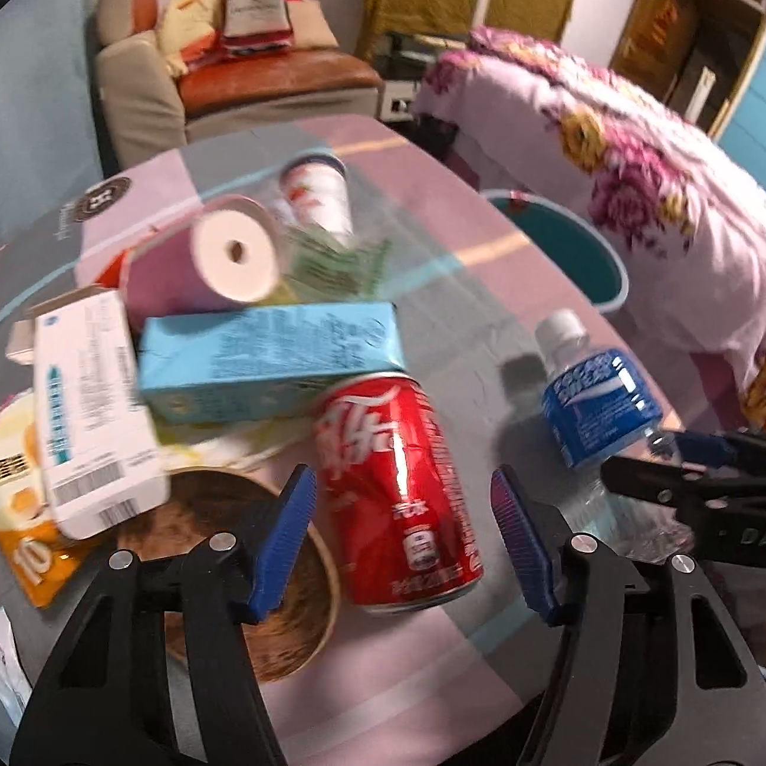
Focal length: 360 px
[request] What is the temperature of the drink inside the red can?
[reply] The photo can't show how warm or cold the drink is.
[request] I need the width of the red cola can at 403,489. Measure in centimeters.
[reply] About 5.4 centimetres across.
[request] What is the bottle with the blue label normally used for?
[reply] Holding a drink
[request] i need the depth for the floral quilt at 677,193
Measure in centimeters.
[reply] I'd estimate 36.8 centimetres.
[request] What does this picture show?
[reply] A robot gripper reaches over a cluttered table holding a red soda can, boxes, a paper roll, a round brown item and a plastic bottle, with an armchair and a flower-patterned bedspread behind.
[request] What depth would a depth sensor at the camera report for the paper roll at 222,258? Measure in centimeters.
[reply] It's about 12.7 centimetres away.
